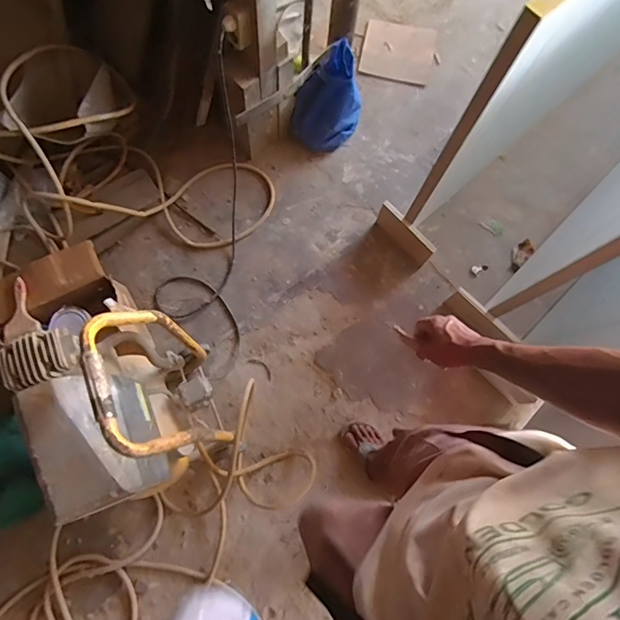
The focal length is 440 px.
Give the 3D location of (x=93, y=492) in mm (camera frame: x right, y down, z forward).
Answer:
(-397, 335, 814)

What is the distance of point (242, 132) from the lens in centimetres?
149.6

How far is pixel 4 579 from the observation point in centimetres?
126.1

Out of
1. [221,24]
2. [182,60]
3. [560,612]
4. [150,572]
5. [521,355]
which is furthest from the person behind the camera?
[182,60]

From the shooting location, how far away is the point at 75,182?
1478mm

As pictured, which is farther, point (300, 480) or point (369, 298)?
point (369, 298)

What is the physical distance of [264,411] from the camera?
1.371 metres

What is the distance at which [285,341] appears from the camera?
55.83 inches

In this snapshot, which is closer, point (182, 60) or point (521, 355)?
point (521, 355)

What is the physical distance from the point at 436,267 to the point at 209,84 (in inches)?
38.37

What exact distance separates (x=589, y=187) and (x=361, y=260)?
0.979 metres

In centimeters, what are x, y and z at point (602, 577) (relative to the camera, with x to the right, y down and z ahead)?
(17.8, 16.2, 26.9)

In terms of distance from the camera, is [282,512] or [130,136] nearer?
[282,512]

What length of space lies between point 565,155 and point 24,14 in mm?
1886

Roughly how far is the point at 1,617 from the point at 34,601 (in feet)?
0.378

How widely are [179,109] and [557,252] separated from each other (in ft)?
5.214

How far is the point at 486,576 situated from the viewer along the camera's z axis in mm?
328

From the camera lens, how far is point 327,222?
151.9 centimetres

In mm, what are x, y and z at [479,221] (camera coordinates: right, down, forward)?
(601, -314, 1571)

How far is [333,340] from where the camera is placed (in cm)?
142.2

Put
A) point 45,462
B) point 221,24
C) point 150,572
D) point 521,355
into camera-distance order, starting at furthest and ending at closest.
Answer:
point 150,572 > point 221,24 > point 45,462 > point 521,355

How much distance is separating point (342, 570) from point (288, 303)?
3.045 ft

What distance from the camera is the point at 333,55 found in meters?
1.396
